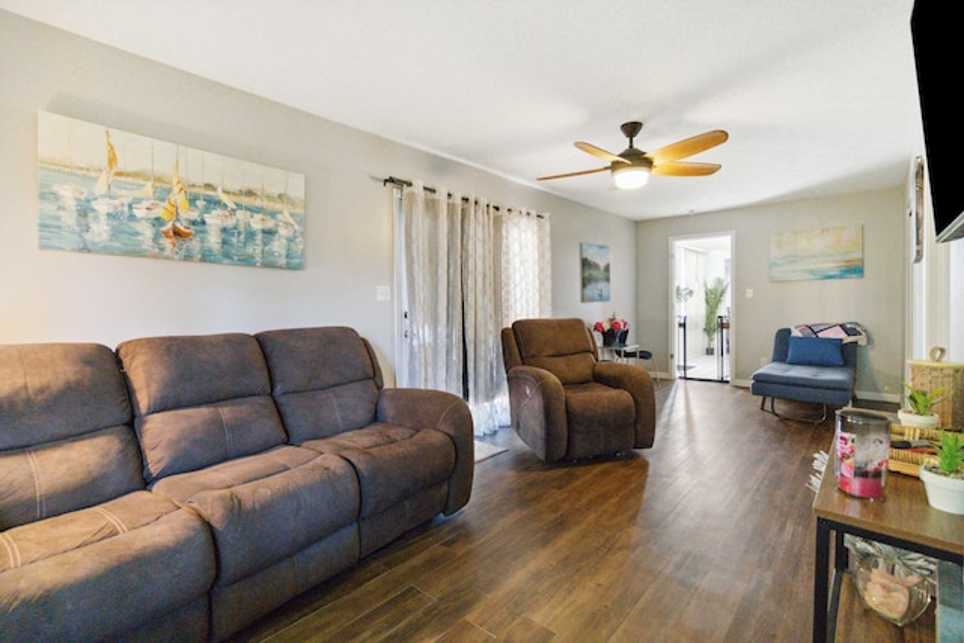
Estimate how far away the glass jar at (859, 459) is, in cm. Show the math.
Endpoints: (863, 409), (858, 498)
Physical size ≈ 25.1 cm
Size in the image = √((863 - 858)² + (498 - 409)²) = 89 px
Focal length ≈ 440 px
Depth = focal length × physical size / size in the image = 440 × 25.1 / 89 = 124.1 cm
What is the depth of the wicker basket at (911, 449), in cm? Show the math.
Endpoints: (916, 427), (908, 476)
Physical size ≈ 15.7 cm
Size in the image = √((916 - 908)² + (476 - 427)²) = 50 px
Depth = focal length × physical size / size in the image = 440 × 15.7 / 50 = 138.2 cm
